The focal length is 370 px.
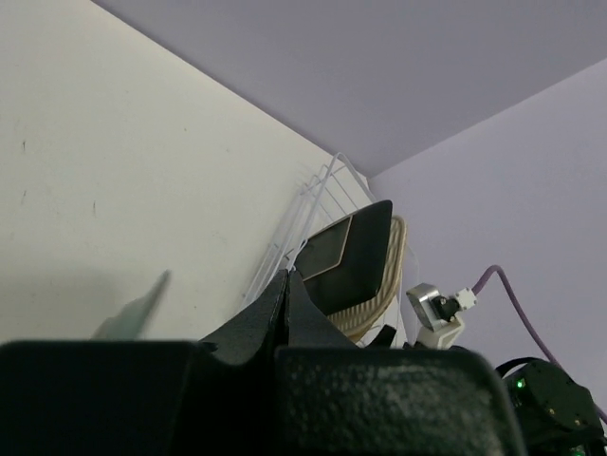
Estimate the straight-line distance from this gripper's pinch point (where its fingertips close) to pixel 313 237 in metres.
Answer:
0.407

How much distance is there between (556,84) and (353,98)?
47.0 centimetres

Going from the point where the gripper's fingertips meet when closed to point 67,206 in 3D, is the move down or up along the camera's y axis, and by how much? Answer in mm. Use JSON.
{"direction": "up", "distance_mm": 42}

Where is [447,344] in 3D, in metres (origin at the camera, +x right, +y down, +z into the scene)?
(0.137, 0.108, 0.350)

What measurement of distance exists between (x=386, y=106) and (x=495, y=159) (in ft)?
0.987

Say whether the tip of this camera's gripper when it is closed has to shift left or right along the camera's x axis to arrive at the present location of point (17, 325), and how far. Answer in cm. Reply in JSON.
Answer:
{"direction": "left", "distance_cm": 23.1}

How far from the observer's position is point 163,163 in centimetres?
49.3

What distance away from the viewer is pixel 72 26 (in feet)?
1.499

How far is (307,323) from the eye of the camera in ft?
0.293

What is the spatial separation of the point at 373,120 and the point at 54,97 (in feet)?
2.057

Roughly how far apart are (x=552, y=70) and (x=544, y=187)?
9.74 inches

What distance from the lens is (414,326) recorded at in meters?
0.918

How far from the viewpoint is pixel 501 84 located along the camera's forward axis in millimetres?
795

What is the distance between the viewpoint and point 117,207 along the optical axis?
41.6 cm

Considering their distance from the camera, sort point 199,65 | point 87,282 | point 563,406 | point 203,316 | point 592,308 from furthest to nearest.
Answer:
point 592,308 > point 199,65 > point 203,316 > point 87,282 > point 563,406

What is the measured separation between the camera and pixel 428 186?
969mm

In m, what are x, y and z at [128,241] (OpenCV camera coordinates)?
(-0.194, 0.013, 0.413)

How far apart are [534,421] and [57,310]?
423mm

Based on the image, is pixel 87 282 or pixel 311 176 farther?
pixel 311 176

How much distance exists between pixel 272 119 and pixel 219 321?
1.490 ft

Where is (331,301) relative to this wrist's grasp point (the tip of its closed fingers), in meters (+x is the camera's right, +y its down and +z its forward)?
(0.039, 0.063, 0.274)

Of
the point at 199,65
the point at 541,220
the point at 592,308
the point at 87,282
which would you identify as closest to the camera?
the point at 87,282

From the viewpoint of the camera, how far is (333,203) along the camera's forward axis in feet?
2.758

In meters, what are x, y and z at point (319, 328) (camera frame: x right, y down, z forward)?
(0.004, 0.023, 0.087)

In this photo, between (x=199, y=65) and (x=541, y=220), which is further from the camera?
(x=541, y=220)

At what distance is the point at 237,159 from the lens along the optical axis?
62.4 centimetres

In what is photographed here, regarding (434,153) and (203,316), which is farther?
(434,153)
